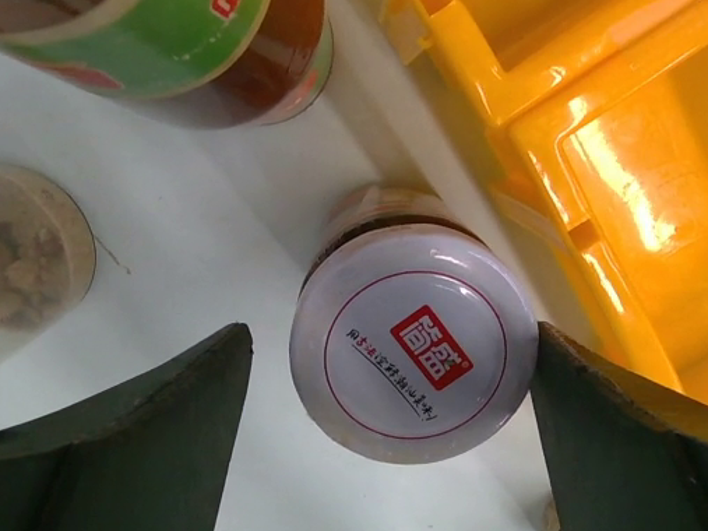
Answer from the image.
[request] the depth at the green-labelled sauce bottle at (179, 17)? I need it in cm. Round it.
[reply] That's 6 centimeters.
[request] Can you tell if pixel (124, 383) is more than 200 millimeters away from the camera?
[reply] no
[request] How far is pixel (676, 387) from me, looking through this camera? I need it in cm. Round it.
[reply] Roughly 15 centimeters.
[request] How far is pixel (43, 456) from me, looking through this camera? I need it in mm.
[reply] Looks like 66 millimeters.
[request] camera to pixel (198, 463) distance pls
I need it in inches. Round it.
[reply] About 4 inches.
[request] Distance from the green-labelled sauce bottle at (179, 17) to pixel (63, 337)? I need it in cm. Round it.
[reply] 20 centimeters
